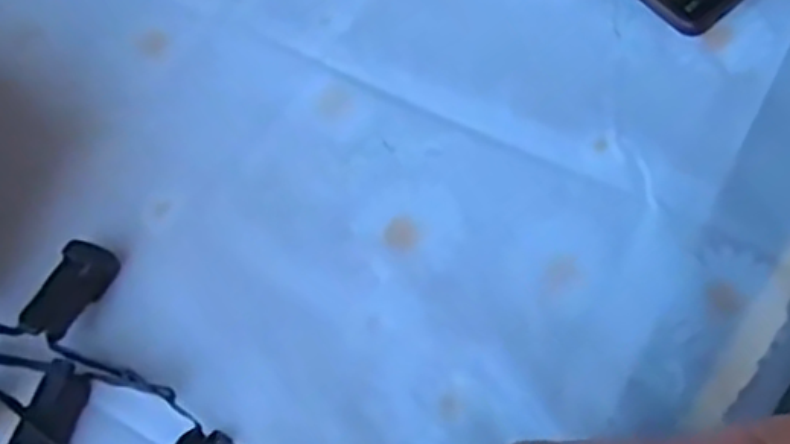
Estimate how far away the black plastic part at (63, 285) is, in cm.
36.9
